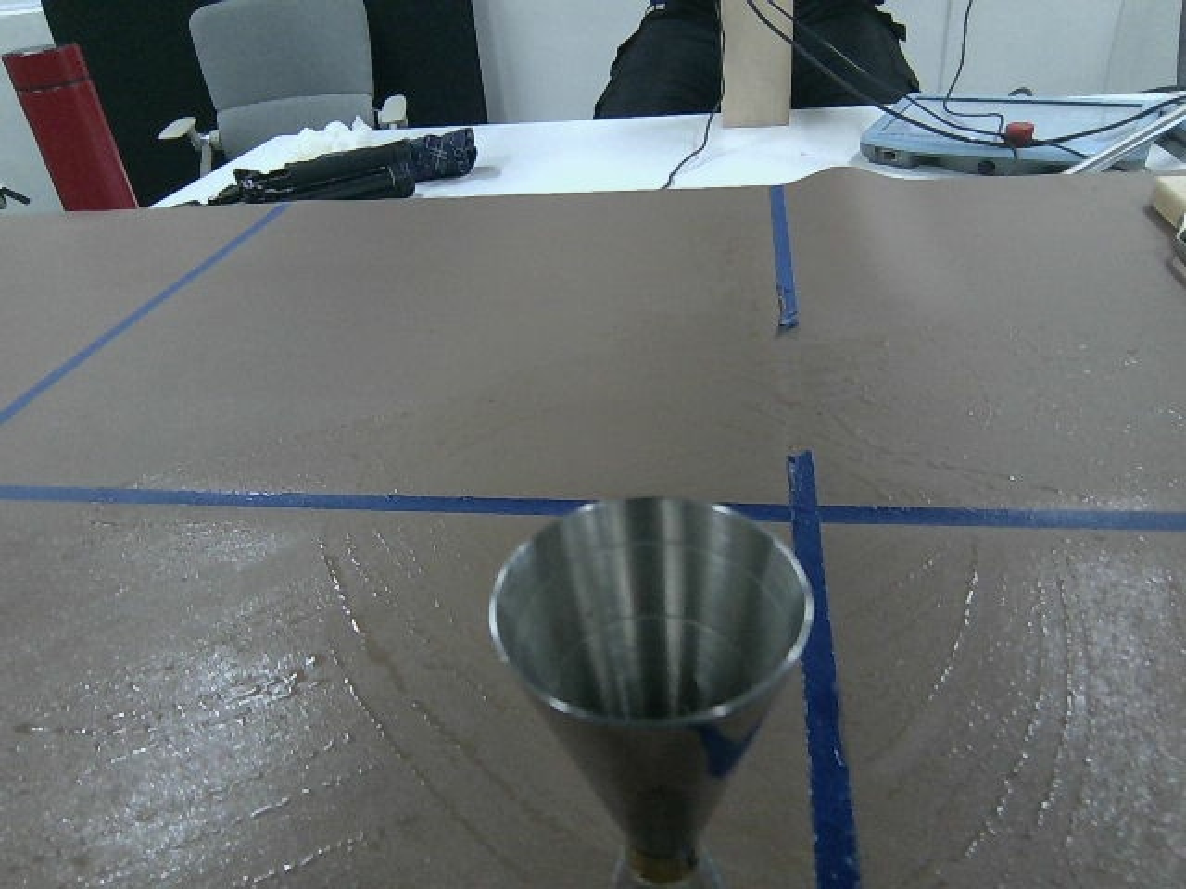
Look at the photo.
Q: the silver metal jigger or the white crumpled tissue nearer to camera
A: The silver metal jigger
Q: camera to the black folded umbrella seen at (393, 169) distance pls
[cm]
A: Around 102.6 centimetres
